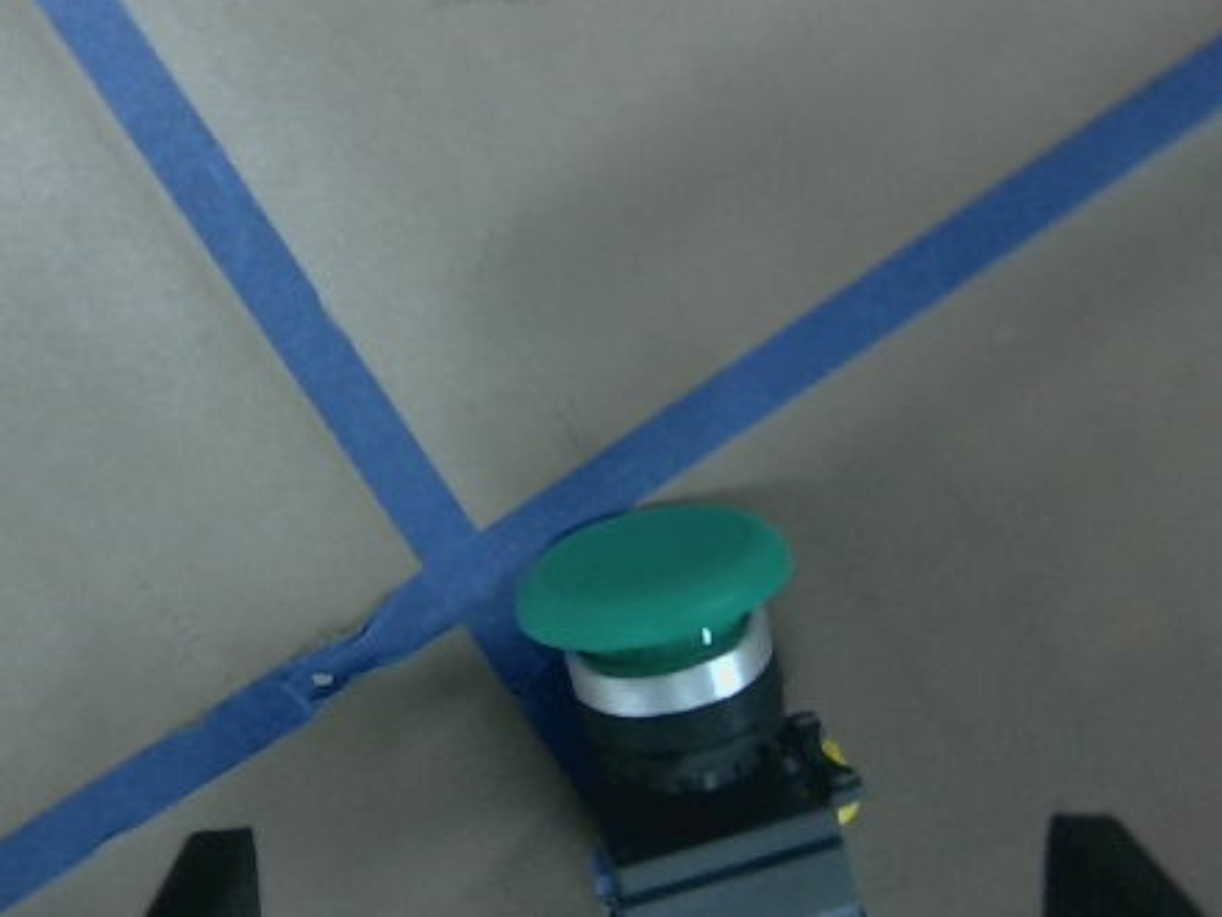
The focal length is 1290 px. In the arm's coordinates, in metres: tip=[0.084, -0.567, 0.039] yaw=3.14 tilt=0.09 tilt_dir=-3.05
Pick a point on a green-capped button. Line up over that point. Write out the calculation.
Green-capped button: at (654, 590)
Spot straight below the gripper: (618, 786)
Gap right in the image ≈ 0.005 m
Gap up in the image ≈ 0.029 m
Image right, in the arm's axes = (cos(yaw), sin(yaw)) = (cos(3.14), sin(3.14)) = (-1.000, 0.002)
Image up, in the arm's axes = (-sin(yaw), cos(yaw)) = (-0.002, -1.000)
Move = gap right × image right + gap up × image up = 0.005 × (-1.000, 0.002) + 0.029 × (-0.002, -1.000) = (-0.005, -0.029) m
Target = tip + move = (0.084, -0.567) + (-0.005, -0.029) = (0.079, -0.596) m
Length of the move = √((-0.005)² + (-0.029)²) = 0.029 m
Lined up before the move (within 0.02 m)? 0.029 ≥ 0.02, so no
